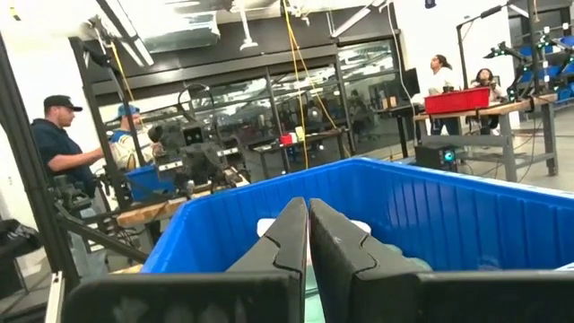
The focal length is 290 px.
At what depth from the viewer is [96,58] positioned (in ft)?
6.752

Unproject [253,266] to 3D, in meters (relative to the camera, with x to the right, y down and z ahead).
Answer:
(-0.007, 0.022, 0.060)

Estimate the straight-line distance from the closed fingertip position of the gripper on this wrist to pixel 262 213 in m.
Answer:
0.561

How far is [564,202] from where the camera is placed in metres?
0.302

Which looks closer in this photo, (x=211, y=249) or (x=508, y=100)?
(x=211, y=249)

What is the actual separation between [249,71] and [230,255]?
4791mm

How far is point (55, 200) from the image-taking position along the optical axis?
661 millimetres

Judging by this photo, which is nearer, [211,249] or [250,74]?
[211,249]

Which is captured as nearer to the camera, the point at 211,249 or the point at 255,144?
the point at 211,249

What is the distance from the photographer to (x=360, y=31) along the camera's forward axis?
5301 millimetres

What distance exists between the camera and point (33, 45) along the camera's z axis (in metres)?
3.466

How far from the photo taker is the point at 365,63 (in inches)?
212.42

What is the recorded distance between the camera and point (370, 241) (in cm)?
7.1

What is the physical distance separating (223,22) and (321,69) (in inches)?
74.01

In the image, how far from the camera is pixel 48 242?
65.5 centimetres

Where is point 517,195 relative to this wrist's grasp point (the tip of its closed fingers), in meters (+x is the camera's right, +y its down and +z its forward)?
(0.268, 0.023, 0.237)

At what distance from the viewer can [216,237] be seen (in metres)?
0.632

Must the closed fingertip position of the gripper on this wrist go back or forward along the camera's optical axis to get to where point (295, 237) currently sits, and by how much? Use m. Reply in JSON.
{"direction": "back", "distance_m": 0.036}

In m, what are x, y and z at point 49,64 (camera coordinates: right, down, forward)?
(-2.870, -1.172, 3.515)

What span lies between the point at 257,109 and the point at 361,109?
1.931 meters

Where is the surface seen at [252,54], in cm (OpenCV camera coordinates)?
(-56.9, -184.2, 506.1)

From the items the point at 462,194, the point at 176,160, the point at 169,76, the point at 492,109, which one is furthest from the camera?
the point at 169,76

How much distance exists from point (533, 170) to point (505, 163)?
0.511 meters

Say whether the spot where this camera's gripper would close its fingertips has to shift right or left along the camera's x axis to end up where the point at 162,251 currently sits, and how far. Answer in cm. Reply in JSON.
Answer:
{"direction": "left", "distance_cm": 16.7}

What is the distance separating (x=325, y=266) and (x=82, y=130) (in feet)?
13.831

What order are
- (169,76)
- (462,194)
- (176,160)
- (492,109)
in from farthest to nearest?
1. (169,76)
2. (492,109)
3. (176,160)
4. (462,194)

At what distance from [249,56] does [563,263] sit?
519.9 cm
